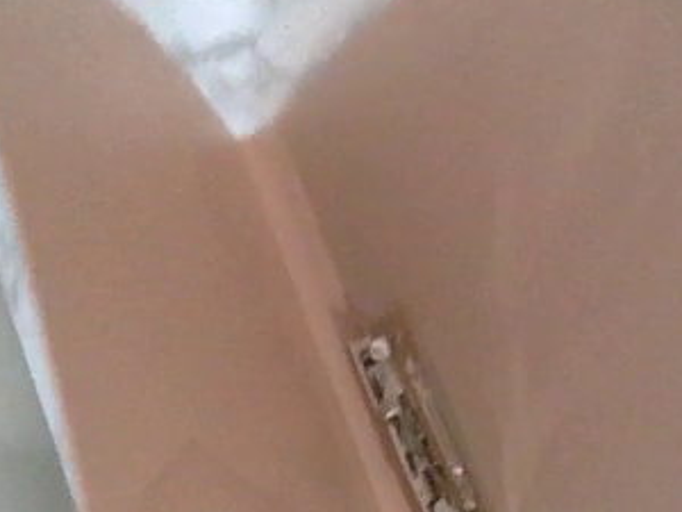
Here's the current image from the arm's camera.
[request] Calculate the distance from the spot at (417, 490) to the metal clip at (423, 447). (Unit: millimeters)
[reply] 21 mm
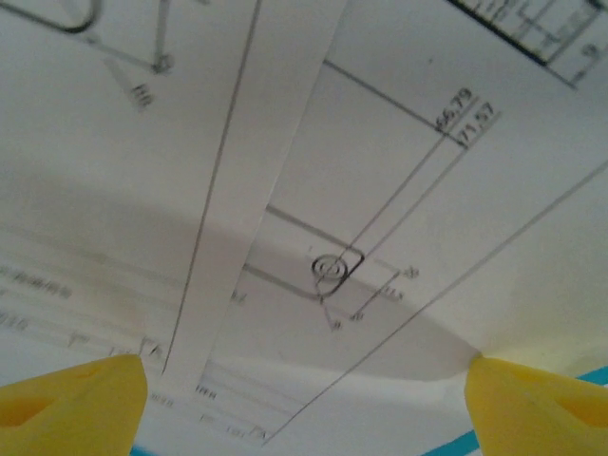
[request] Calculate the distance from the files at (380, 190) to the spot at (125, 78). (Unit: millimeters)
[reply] 49 mm
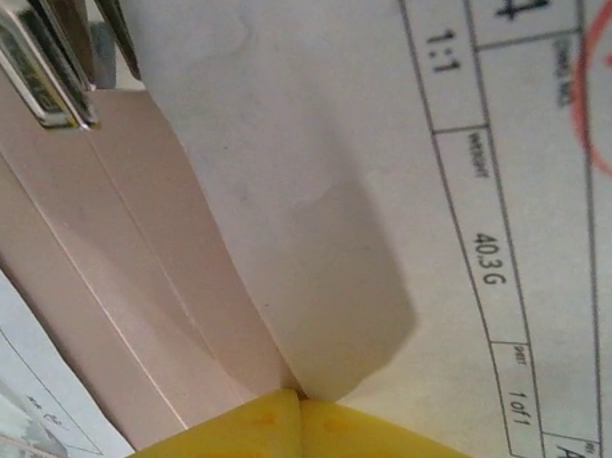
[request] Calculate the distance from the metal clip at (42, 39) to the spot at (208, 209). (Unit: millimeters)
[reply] 30 mm
